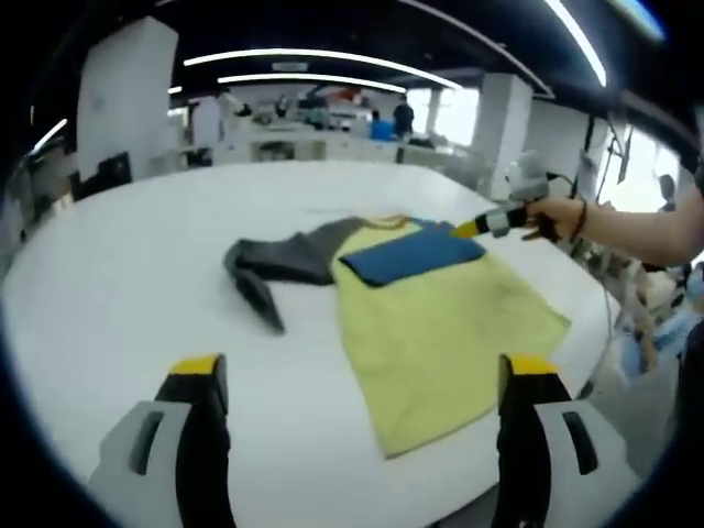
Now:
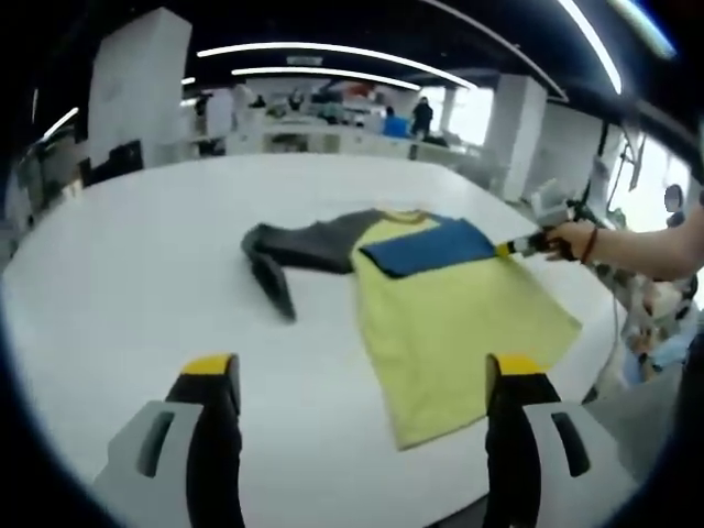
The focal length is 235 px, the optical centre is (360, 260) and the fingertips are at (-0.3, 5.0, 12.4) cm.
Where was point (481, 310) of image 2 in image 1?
[465, 314]
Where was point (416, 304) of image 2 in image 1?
[398, 312]
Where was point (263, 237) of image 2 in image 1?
[244, 252]
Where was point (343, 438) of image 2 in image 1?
[329, 448]
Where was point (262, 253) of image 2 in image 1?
[243, 269]
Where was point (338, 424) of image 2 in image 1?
[323, 434]
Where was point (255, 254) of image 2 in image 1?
[237, 270]
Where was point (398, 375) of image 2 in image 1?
[382, 384]
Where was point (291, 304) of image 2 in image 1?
[277, 317]
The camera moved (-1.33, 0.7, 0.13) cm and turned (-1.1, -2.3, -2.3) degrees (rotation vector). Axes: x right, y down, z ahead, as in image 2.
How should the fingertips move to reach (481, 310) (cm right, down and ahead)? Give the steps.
In image 1: (465, 314)
Lens distortion: too large to triangulate
Estimated depth ~ 29.7 cm
Right of the camera ~ 17.1 cm
Down from the camera ~ 7.1 cm
From the fingertips = (right, down, depth) - fingertips = (17.1, 7.1, 29.7) - (-0.3, 5.0, 12.4) = (17.4, 2.1, 17.3) cm
Between the fingers? no
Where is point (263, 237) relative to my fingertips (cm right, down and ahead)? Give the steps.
In image 1: (244, 252)
Lens distortion: small
Without the rotation = (244, 252) rotated by (1.1, 2.3, 2.3) degrees = (256, 243)
Parallax in x = 256 - 263 = -7 px, too small to triangulate
Estimated depth ~ 33.1 cm
Right of the camera ~ -14.7 cm
Down from the camera ~ -3.5 cm
From the fingertips = (right, down, depth) - fingertips = (-14.7, -3.5, 33.1) - (-0.3, 5.0, 12.4) = (-14.4, -8.5, 20.7) cm
Between the fingers? no
